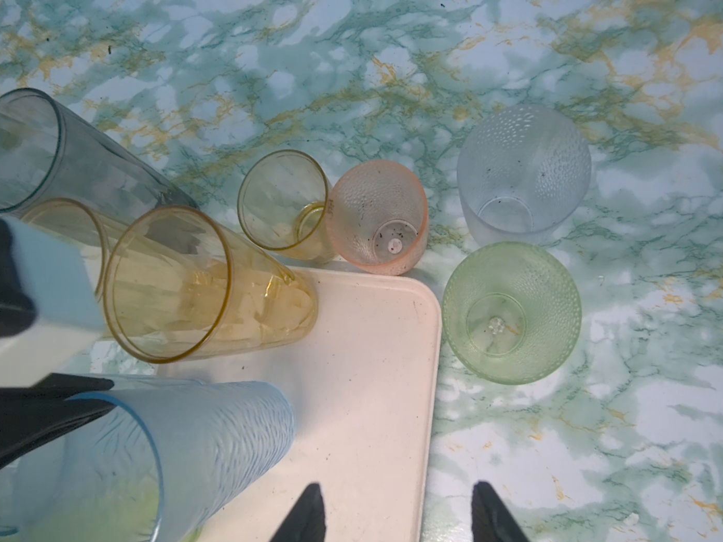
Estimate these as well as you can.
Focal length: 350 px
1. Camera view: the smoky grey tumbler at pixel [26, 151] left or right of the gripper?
I'm going with left.
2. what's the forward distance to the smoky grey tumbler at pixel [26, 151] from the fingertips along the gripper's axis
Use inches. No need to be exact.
9 in from the fingertips.
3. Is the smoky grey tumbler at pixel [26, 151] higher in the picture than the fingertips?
Yes.
